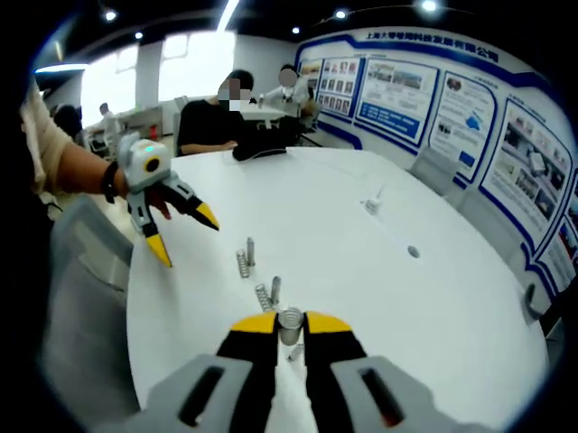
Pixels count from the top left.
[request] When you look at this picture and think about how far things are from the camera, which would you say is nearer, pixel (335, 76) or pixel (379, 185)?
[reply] pixel (379, 185)
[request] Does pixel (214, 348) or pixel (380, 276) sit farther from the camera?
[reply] pixel (380, 276)
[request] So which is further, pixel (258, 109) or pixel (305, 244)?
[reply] pixel (258, 109)
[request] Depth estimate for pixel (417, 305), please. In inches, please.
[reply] 10.9
